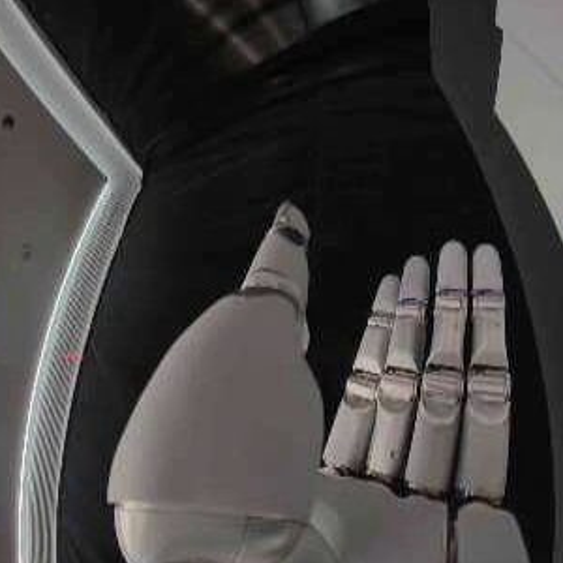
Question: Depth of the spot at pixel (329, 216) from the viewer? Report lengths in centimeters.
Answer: That's 84.0 cm.

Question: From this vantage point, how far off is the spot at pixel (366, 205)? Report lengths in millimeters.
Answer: About 788 mm from the camera.

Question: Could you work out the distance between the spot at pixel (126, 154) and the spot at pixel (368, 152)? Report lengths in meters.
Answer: approx 1.884 m

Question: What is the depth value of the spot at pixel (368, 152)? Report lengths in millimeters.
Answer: The camera is 873 mm from the spot at pixel (368, 152).

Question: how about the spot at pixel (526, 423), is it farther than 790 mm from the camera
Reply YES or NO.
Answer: NO.

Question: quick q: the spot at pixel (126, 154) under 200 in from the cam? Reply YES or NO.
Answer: YES.

